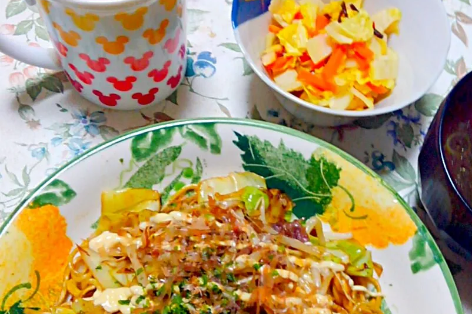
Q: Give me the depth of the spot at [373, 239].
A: 437 millimeters.
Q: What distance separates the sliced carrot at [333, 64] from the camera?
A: 462 millimeters.
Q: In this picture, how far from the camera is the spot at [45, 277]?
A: 416 millimeters.
